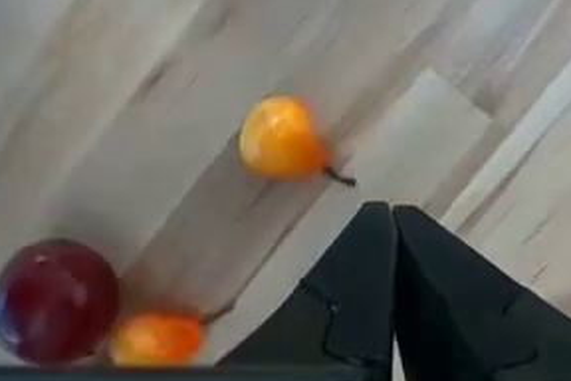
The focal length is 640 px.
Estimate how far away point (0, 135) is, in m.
0.27
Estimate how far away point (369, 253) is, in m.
0.09
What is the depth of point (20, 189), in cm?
27.2
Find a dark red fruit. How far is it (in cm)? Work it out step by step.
Pixel: (54, 292)
Edges: (5, 269), (104, 335)
Span in the image = √((104 - 5)² + (335 - 269)²) = 119 px
True span ≈ 4.4 cm
Distance from the camera = focal length × true span / span in the image = 640 × 4.4 / 119 = 23.7 cm
